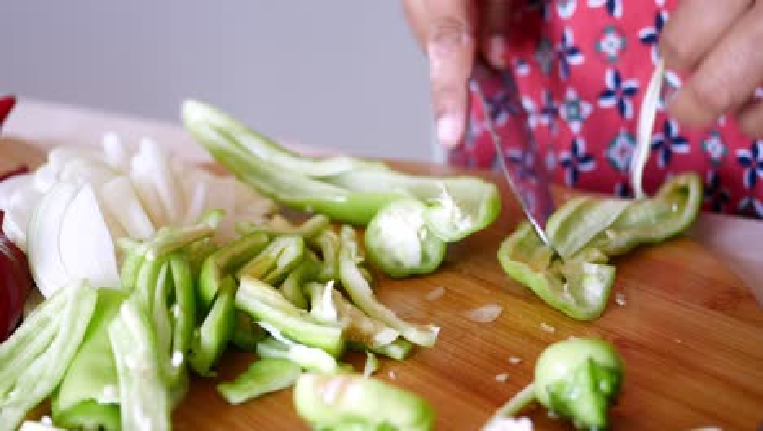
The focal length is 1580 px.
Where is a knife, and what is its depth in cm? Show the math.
Pixel: (516, 149)
Endpoints: (481, 66), (550, 245)
Apparent span = sqrt((550 - 481)^2 + (245 - 66)^2) = 192 px
True span: about 8.4 cm
Depth = focal length * true span / apparent span = 1580 * 8.4 / 192 = 69.1 cm
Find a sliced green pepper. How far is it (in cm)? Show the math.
Pixel: (339, 180)
Endpoints: (183, 121), (493, 219)
Apparent span = sqrt((493 - 183)^2 + (219 - 121)^2) = 325 px
True span: about 14.0 cm
Depth = focal length * true span / apparent span = 1580 * 14.0 / 325 = 68.1 cm
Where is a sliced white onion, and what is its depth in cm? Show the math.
Pixel: (49, 239)
Endpoints: (43, 294), (57, 183)
Apparent span = sqrt((57 - 43)^2 + (294 - 183)^2) = 112 px
True span: about 4.2 cm
Depth = focal length * true span / apparent span = 1580 * 4.2 / 112 = 59.2 cm
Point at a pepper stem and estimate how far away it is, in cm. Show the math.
Pixel: (516, 404)
Endpoints: (489, 422), (533, 389)
Apparent span = sqrt((533 - 489)^2 + (422 - 389)^2) = 55 px
True span: about 1.8 cm
Depth = focal length * true span / apparent span = 1580 * 1.8 / 55 = 51.7 cm
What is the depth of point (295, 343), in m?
0.570
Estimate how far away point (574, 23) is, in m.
0.752
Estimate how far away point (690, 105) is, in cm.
66.2
